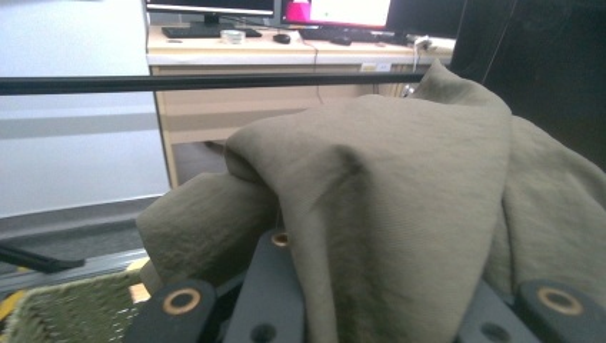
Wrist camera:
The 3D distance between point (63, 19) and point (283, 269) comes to 53 in.
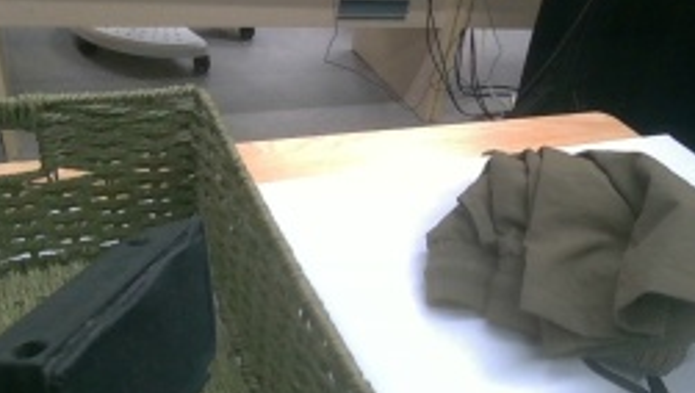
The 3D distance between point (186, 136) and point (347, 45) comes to 81 in.
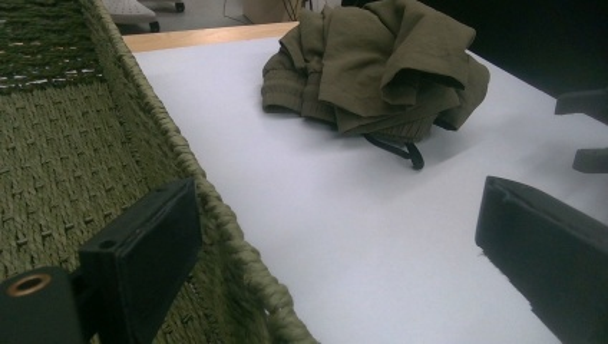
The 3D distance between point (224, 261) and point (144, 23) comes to 77 in.
